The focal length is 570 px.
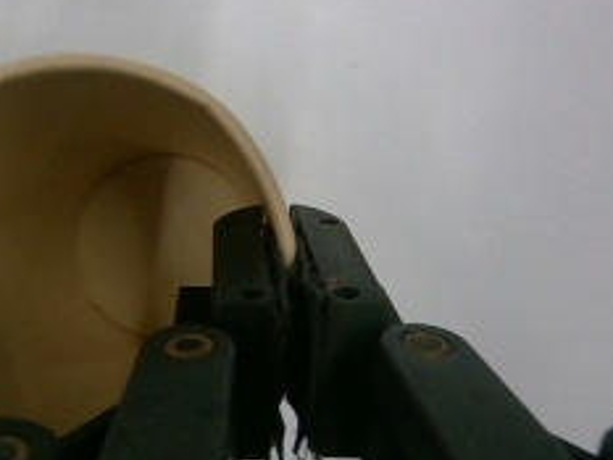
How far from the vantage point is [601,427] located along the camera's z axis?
0.579 feet

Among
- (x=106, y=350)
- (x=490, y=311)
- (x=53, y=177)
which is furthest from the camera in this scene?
(x=490, y=311)

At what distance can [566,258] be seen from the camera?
0.174 metres

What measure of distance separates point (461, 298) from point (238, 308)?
0.110m

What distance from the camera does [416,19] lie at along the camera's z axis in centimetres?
16.8

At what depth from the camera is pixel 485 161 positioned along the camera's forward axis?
171mm

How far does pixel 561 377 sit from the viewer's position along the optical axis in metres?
0.175

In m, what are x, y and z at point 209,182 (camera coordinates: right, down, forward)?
(-0.028, -0.013, 0.161)

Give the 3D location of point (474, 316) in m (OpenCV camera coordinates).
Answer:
(0.048, 0.025, 0.173)

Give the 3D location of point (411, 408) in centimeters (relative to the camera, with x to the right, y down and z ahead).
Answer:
(1.1, 2.0, 6.6)

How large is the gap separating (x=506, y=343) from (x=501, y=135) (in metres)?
0.060

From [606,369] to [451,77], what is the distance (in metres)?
0.094

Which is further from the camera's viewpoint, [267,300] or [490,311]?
[490,311]

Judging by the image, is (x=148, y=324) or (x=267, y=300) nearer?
(x=267, y=300)

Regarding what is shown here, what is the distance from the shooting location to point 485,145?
6.74 inches

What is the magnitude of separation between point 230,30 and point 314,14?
0.025 m

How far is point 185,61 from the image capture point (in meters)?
0.166

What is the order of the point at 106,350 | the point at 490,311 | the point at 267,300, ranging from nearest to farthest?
1. the point at 267,300
2. the point at 106,350
3. the point at 490,311

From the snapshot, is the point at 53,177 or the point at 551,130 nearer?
the point at 53,177

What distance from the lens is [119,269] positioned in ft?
0.532

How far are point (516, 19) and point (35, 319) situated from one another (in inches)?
5.99

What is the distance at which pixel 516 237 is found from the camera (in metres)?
0.173
